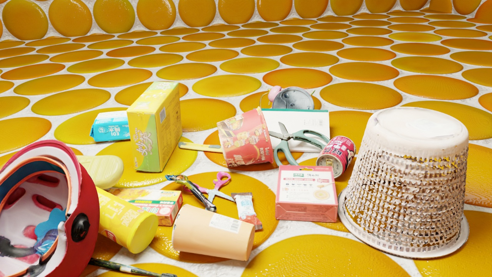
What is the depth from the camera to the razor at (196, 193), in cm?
71.1
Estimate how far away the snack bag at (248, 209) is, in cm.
67.0
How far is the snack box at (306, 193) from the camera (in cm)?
69.7
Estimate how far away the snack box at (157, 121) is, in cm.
87.9
